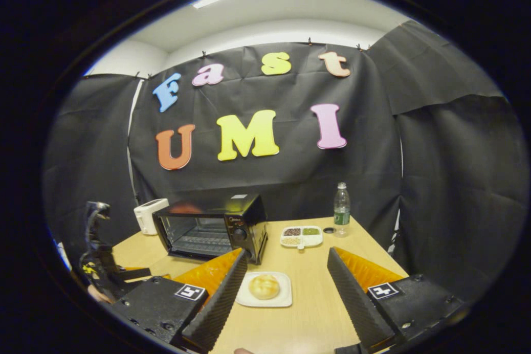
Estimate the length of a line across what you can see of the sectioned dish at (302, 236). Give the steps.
Physical span ≈ 16.2 cm
Edge pixels: (280, 237), (323, 237)
Span in pixels = 323 - 280 = 43 px
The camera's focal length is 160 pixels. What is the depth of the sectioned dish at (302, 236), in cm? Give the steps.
Distance = focal length * physical span / span in pixels = 160 * 16.2 / 43 = 60.3 cm
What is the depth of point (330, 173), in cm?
85.0
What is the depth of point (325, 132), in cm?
80.7
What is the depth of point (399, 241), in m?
0.843
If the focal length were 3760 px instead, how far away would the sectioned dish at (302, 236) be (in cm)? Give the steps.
Distance = focal length * physical span / span in pixels = 3760 * 16.2 / 43 = 1416.6 cm
